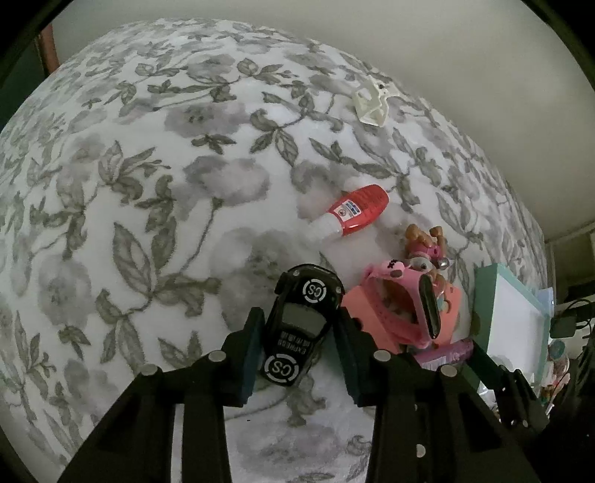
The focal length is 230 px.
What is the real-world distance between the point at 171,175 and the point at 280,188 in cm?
8.6

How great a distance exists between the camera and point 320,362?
5.53 inches

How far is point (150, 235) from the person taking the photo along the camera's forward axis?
134 millimetres

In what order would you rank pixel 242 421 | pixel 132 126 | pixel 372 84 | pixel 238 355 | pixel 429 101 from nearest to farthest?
pixel 238 355, pixel 242 421, pixel 132 126, pixel 372 84, pixel 429 101

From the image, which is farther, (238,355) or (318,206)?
(318,206)

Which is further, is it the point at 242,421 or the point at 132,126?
the point at 132,126

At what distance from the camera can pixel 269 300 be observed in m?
0.144

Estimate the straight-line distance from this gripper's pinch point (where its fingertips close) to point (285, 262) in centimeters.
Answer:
3.8

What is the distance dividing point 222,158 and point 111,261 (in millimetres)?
116

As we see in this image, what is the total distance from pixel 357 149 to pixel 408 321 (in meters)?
0.160

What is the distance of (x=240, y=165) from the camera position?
0.163 metres

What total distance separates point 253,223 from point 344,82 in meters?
0.238

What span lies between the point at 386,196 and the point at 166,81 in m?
0.267

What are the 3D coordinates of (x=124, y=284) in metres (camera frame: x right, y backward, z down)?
(-0.116, -0.122, 0.020)

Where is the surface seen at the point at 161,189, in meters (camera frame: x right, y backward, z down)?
(-0.100, -0.144, -0.049)

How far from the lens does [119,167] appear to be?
0.453 feet

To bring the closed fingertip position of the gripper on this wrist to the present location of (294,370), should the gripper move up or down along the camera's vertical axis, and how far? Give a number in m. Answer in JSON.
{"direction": "down", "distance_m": 0.024}

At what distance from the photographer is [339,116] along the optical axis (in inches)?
8.06

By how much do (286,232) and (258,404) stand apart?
11.9cm

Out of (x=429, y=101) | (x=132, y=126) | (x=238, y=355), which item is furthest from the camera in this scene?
(x=429, y=101)

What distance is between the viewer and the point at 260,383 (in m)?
0.128

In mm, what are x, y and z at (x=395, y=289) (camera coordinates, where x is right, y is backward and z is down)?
(73, -156, 25)

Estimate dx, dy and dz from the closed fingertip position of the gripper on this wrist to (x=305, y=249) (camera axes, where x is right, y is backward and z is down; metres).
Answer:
(0.007, -0.028, -0.039)

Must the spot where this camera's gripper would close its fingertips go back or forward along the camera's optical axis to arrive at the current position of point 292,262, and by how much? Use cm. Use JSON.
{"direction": "forward", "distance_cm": 2.3}

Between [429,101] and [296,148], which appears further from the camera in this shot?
[429,101]

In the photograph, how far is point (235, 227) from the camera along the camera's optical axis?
0.494 ft

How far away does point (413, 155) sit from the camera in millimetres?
217
